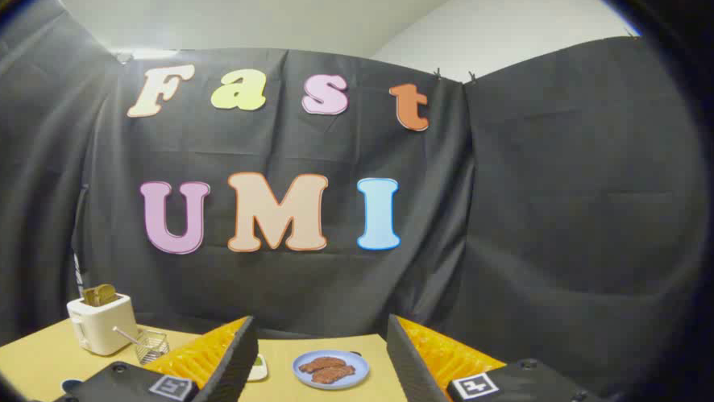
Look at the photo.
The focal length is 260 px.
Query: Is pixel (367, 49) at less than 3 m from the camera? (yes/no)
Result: yes
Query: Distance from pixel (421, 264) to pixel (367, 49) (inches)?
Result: Around 51.1 in, point to point.
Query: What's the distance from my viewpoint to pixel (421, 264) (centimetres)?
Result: I'd estimate 95.2 cm.
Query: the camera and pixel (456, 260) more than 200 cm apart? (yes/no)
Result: no
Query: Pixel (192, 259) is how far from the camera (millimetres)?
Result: That's 803 mm.
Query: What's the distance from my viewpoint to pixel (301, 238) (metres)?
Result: About 0.890 m.
